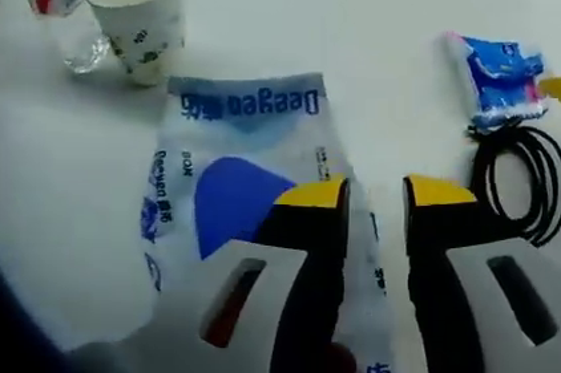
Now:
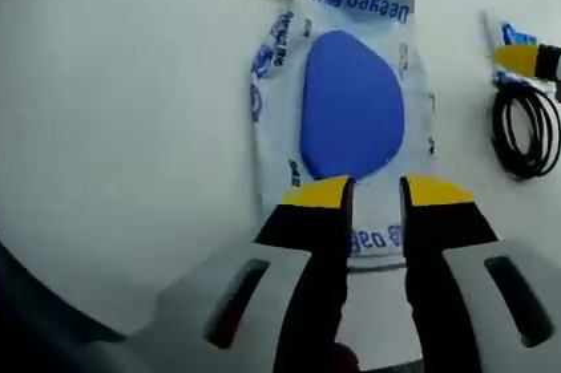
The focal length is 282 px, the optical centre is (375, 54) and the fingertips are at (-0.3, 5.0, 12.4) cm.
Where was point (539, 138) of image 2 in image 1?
[541, 188]
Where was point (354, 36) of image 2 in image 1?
[245, 159]
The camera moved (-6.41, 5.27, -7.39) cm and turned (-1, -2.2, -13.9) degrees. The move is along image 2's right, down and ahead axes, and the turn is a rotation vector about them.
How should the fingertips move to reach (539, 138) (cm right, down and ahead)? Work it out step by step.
Same point in image 1: (541, 188)
Lens distortion: too large to triangulate
Depth by eye ≈ 28.1 cm
Right of the camera ≈ 19.2 cm
Down from the camera ≈ 10.0 cm
Offset = (right, down, depth) - fingertips = (19.2, 10.0, 28.1) - (-0.3, 5.0, 12.4) = (19.5, 5.0, 15.7) cm
Is that point where the fingertips would close? no
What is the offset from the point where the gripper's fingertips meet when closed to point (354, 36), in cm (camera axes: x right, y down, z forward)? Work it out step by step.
Same point in image 1: (245, 159)
Lens distortion: too large to triangulate
Depth by eye ≈ 22.3 cm
Right of the camera = (x - centre x) × depth / focal length = (354 - 375) × 22.3 / 282 = -1.7 cm
Down from the camera = (y - centre y) × depth / focal length = (36 - 54) × 22.3 / 282 = -1.4 cm
Offset = (right, down, depth) - fingertips = (-1.7, -1.4, 22.3) - (-0.3, 5.0, 12.4) = (-1.4, -6.4, 9.9) cm
Is that point where the fingertips would close? no
